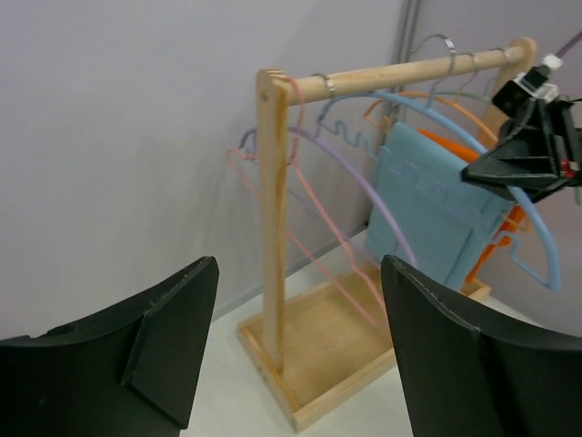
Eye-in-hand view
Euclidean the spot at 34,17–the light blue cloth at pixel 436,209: 0.66 m
